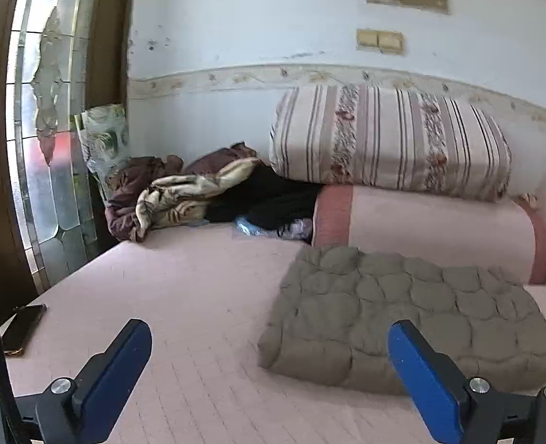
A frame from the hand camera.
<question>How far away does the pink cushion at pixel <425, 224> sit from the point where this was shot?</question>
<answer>Looks like 0.764 meters.</answer>
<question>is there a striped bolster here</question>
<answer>Yes</answer>
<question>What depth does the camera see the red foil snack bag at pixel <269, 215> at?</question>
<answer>The camera can't see the red foil snack bag from here.</answer>
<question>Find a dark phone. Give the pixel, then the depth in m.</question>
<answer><24, 327>, 0.392 meters</answer>
